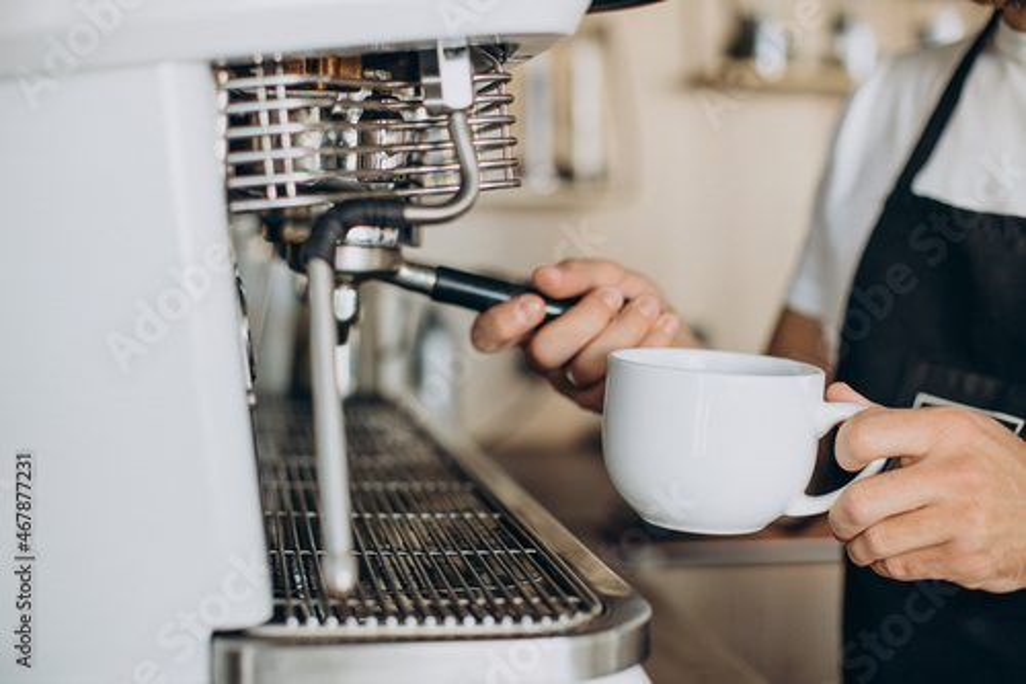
the steam wand, width
No need to be exact. Tell me briefly.
I'd put it at 1 centimeter.
So how long's the white ceramic cup? No need to be exact. Tell me briefly.
Looks like 14 centimeters.
How far away from the viewer does the white ceramic cup sit? No need to be exact. Tell me briefly.
I'd say 73 centimeters.
The white ceramic cup at [717, 438] from the stainless steel drip grate at [405, 539], distance? No need to be exact. Tell me briefly.
Somewhere around 20 centimeters.
Which has the larger distance to the camera, the steam wand or the cup rim? Tell me briefly.
It's the cup rim.
